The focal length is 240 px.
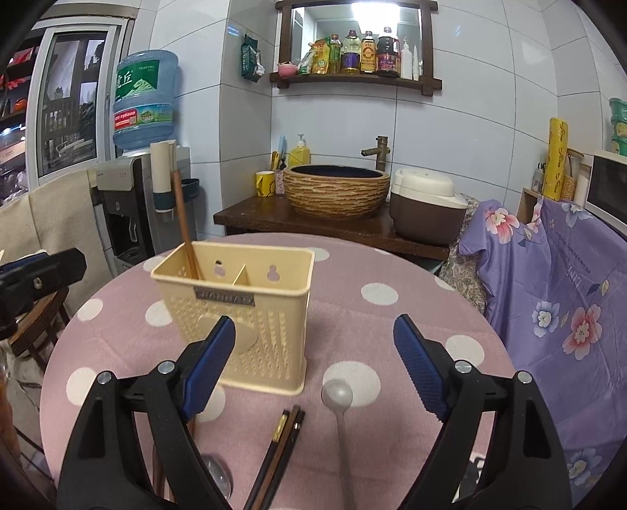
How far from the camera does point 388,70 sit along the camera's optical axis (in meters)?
0.701

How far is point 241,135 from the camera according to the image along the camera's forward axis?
2.823ft

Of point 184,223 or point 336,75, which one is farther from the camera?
point 336,75

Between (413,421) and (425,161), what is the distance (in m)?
1.013

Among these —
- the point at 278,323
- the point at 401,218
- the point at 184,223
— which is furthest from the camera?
the point at 401,218

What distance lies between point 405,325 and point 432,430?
0.208 meters

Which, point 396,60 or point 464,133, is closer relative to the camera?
point 396,60

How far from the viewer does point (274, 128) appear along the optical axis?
3.477 feet

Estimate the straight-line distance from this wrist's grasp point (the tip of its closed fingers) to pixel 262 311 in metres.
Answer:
0.065

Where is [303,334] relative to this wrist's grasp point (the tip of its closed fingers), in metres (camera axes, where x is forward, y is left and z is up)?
(0.074, 0.010, -0.034)

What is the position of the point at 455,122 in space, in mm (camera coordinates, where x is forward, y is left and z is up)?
(805, -615, 573)

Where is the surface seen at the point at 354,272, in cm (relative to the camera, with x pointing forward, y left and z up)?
(48.9, -8.3, -3.8)

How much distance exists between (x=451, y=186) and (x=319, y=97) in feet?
2.440

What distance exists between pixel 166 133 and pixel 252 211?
46.8 cm

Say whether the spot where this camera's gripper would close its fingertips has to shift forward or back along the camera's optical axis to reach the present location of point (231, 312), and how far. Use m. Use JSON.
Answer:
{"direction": "forward", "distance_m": 0.054}

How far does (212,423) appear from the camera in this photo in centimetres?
19.4

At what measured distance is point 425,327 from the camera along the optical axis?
13.48 inches

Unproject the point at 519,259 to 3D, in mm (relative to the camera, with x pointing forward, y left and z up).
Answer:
(504, -589, -16)

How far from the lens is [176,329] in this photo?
0.313 m

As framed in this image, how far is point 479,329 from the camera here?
32.6 centimetres

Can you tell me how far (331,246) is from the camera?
0.597 meters

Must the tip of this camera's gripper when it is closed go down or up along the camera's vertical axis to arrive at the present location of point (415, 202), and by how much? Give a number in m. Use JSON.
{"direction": "up", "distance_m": 0.167}

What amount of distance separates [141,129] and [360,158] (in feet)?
2.978

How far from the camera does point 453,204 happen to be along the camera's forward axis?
1.764ft

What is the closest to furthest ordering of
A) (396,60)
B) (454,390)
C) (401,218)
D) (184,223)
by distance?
(454,390) → (184,223) → (401,218) → (396,60)

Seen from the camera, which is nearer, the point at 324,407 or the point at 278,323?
the point at 278,323

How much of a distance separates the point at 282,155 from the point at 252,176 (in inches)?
7.07
